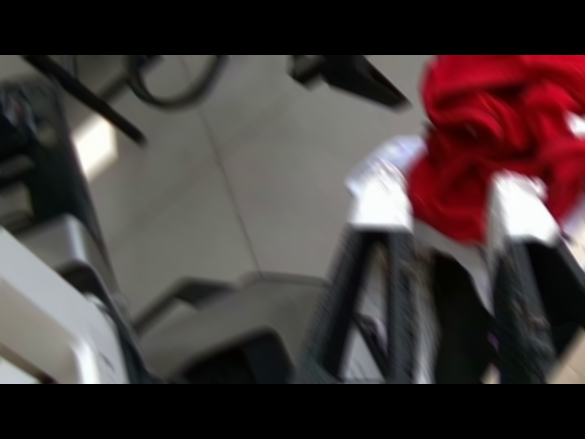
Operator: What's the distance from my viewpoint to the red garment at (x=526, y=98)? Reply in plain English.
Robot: It's about 432 mm away.
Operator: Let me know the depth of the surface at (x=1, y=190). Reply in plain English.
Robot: Roughly 793 mm from the viewpoint.
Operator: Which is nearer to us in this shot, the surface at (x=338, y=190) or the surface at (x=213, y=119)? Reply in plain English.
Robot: It's the surface at (x=338, y=190).
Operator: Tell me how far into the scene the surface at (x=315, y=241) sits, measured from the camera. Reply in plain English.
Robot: I'd say 1079 mm.
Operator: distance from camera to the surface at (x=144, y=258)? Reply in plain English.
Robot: The camera is 1347 mm from the surface at (x=144, y=258).
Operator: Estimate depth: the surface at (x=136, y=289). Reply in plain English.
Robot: It's 1329 mm away.
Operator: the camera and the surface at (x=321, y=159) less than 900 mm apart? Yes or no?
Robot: No.
